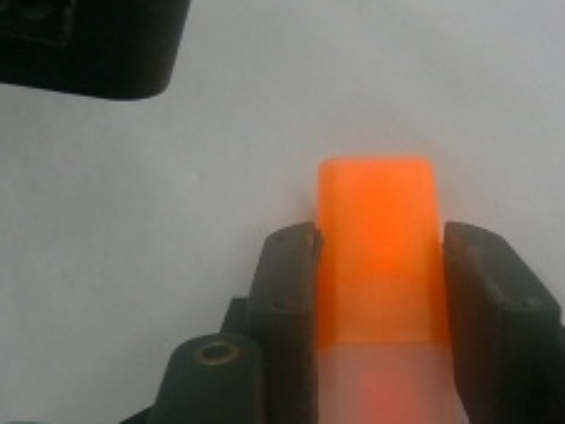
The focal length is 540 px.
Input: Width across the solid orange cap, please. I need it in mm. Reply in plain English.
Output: 20mm or so.
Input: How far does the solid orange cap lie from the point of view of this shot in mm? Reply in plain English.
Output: I'd say 87mm.
